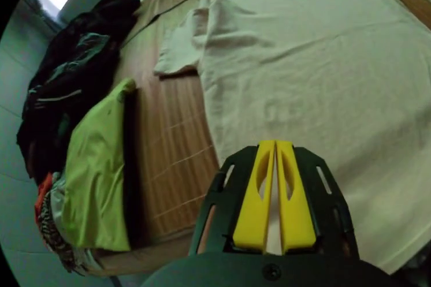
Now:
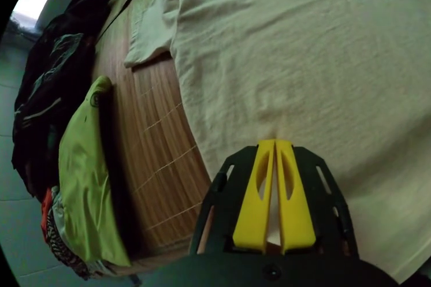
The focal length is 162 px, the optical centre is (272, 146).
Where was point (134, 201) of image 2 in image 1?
[145, 191]
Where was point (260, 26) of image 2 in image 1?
[272, 58]
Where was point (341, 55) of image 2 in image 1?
[332, 83]
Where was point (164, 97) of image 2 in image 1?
[188, 105]
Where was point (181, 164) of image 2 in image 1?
[198, 159]
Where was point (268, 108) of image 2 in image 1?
[274, 119]
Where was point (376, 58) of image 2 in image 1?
[360, 85]
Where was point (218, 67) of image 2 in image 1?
[236, 86]
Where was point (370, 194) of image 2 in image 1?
[354, 192]
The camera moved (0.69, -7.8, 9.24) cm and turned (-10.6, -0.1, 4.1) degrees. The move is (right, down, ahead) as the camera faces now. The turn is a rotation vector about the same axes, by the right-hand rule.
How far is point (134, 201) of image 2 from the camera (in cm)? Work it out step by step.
Match in image 1: (145, 191)
Lens distortion: too large to triangulate
Estimated depth ≈ 41.0 cm
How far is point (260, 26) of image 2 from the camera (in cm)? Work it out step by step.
Match in image 1: (272, 58)
Lens distortion: too large to triangulate
Estimated depth ≈ 37.1 cm
